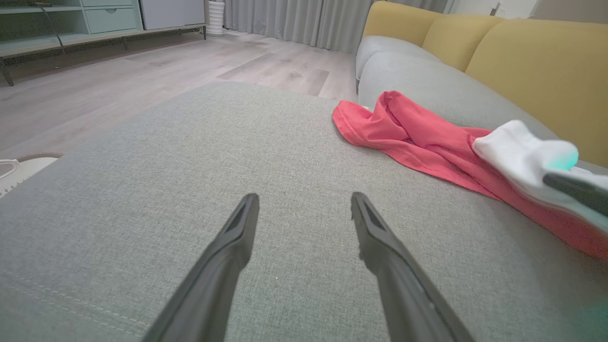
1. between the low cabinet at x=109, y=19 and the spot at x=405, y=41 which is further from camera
The spot at x=405, y=41.
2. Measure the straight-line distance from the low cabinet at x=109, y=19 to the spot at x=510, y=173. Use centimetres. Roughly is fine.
~224 cm.
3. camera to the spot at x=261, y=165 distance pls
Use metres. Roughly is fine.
~0.25 m.
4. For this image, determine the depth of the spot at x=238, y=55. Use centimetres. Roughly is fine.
~222 cm.
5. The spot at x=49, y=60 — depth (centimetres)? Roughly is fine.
~143 cm.
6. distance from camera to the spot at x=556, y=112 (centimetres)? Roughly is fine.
~73 cm.
